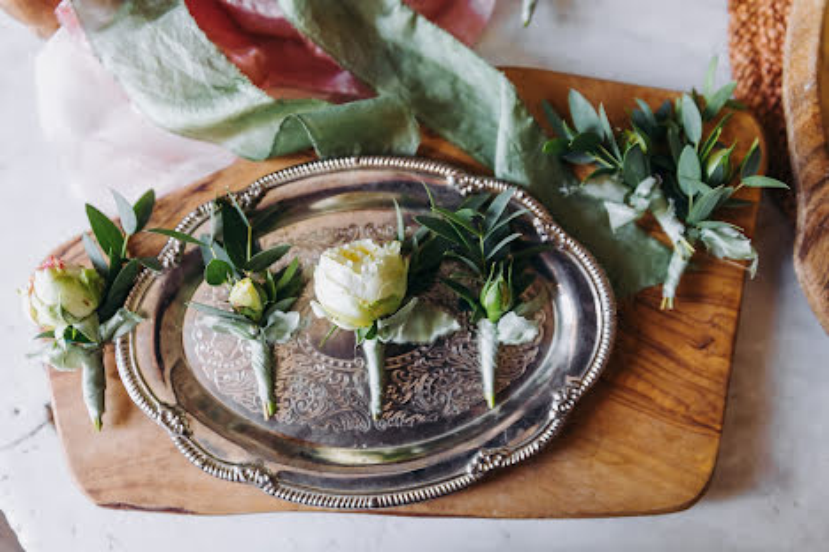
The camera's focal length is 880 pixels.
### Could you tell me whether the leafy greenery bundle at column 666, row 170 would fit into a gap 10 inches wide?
Yep.

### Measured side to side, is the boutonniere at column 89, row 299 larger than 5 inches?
Nope.

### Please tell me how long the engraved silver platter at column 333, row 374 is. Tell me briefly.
Best guess, 11.8 inches.

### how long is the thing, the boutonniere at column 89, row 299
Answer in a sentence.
I'd say 5.4 inches.

